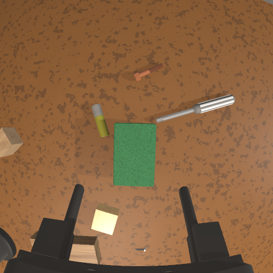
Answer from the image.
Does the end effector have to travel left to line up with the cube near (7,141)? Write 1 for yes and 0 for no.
1
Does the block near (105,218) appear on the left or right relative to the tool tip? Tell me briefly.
From what I can see, left.
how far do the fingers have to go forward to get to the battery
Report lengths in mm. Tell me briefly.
Something like 149 mm.
